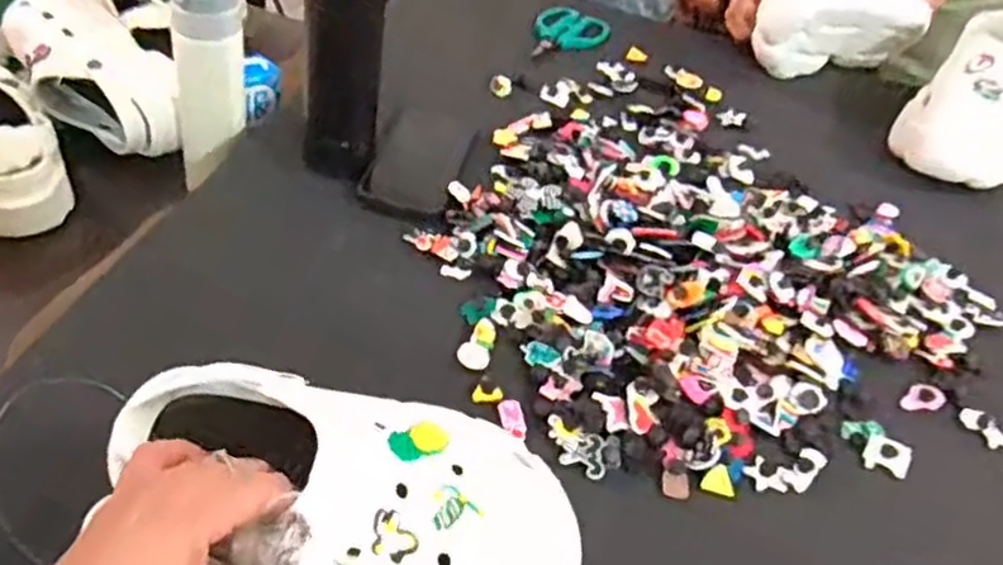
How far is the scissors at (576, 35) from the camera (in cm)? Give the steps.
Edge pixels: (532, 35), (609, 25)
Physical size across the view ≈ 9.3 cm
Apparent size = √((609 - 532)² + (35 - 25)²) = 78 px
Focal length ≈ 800 px
Distance = focal length × physical size / apparent size = 800 × 9.3 / 78 = 95.4 cm
